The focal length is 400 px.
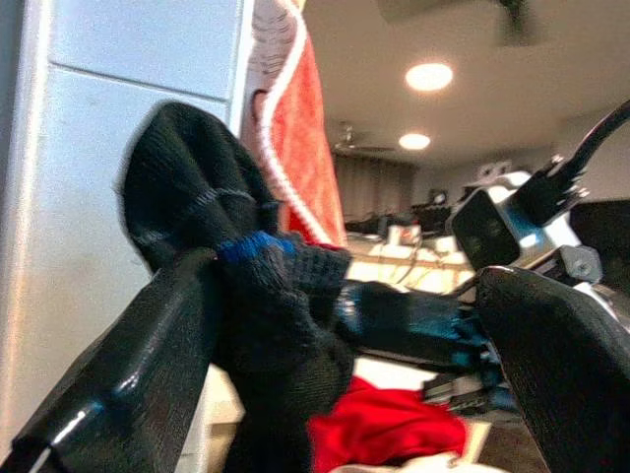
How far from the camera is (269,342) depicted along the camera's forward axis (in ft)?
0.304

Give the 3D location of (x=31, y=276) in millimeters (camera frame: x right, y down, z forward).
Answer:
(-205, 29, 285)

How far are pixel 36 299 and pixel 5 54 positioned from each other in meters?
0.190

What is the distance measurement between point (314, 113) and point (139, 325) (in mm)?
462

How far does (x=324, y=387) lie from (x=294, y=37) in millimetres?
466

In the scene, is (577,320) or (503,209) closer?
(577,320)

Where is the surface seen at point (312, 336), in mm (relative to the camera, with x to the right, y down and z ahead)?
(-1, 24, 95)

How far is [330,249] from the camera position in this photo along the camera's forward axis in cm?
10.8

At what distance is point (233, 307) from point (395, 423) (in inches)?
17.22

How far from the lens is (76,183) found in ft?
0.997

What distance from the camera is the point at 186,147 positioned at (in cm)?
10.8

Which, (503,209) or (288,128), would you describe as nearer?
(503,209)

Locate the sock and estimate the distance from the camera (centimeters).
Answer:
[252, 286], 8.6 centimeters

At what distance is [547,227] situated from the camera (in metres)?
0.178

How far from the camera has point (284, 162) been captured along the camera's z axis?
0.426 m

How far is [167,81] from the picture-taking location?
0.358m

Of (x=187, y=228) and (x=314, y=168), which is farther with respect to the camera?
(x=314, y=168)

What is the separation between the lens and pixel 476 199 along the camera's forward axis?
0.200 m
